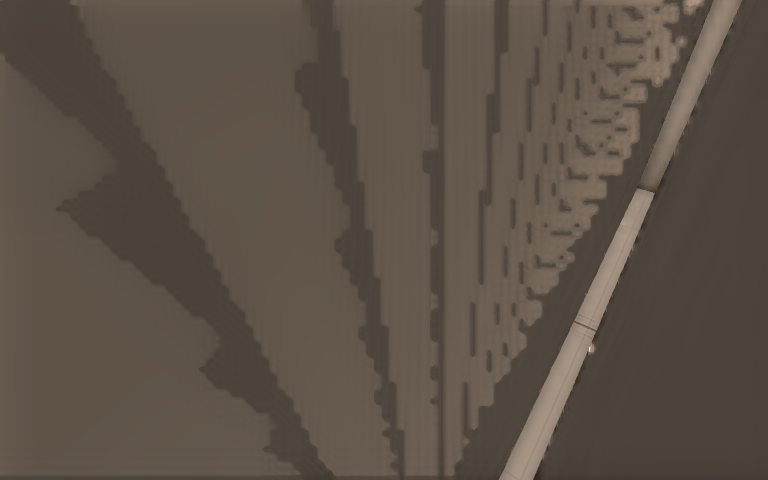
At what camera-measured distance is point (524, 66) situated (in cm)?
16.9

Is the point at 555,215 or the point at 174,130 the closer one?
the point at 174,130

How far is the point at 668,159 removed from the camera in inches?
73.86

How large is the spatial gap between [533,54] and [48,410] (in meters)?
0.185

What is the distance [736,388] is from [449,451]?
1.067 feet

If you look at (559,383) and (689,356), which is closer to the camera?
(689,356)

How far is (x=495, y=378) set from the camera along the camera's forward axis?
42.1 cm

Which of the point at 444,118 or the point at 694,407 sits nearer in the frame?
the point at 694,407

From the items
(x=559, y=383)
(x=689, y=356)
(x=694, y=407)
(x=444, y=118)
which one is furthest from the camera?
(x=559, y=383)

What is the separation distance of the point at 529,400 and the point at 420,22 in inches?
43.61

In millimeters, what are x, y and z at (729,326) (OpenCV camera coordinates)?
(67, 17, 82)

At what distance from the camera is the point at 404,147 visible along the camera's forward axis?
0.115 metres

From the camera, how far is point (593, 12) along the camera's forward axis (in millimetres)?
226

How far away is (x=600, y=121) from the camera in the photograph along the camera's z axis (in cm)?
38.0

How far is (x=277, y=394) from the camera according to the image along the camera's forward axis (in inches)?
4.25

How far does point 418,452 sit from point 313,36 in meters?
0.252

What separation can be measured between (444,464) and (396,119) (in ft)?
1.097

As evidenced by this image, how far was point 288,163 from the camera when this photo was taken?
0.082m

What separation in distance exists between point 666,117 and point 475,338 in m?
1.962

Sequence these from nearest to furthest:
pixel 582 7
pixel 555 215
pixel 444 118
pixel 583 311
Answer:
pixel 444 118
pixel 582 7
pixel 555 215
pixel 583 311

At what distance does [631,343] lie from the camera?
23.8 cm

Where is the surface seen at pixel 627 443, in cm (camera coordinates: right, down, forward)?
(7.4, 6.2, 13.0)

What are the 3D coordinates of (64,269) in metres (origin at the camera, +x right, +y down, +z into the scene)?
(-0.042, 0.004, 0.056)
